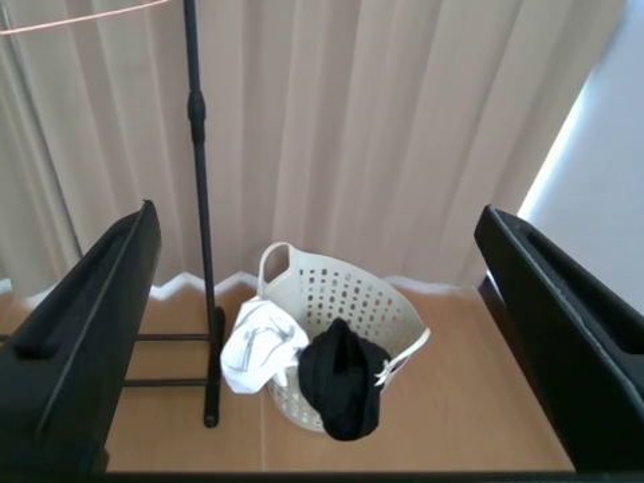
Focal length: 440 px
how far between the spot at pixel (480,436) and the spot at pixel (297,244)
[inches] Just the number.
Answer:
31.0
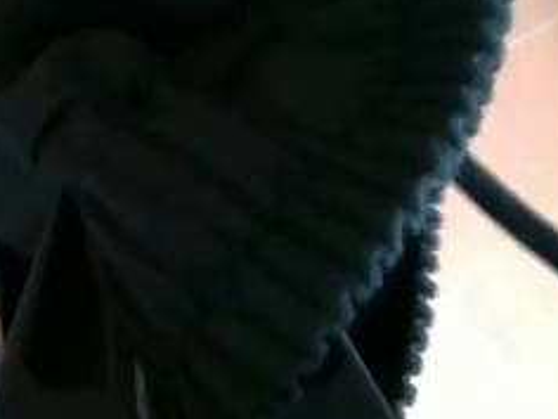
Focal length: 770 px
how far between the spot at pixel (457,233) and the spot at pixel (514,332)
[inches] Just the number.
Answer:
8.1
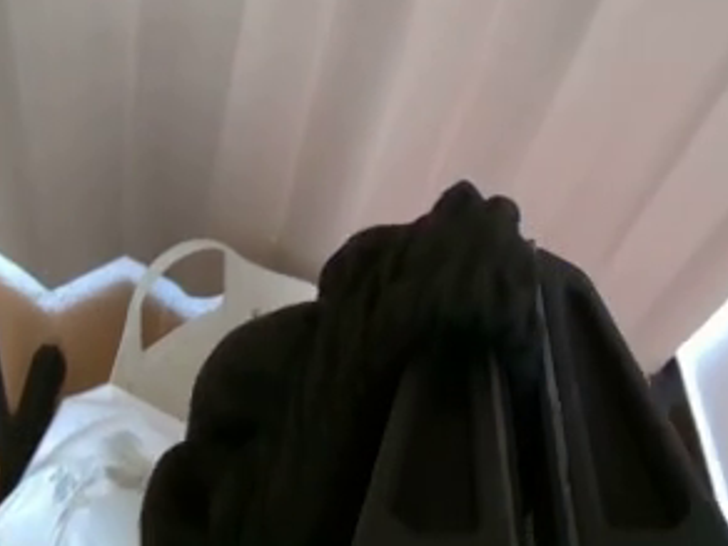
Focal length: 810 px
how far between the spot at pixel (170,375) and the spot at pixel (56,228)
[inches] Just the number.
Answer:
13.3
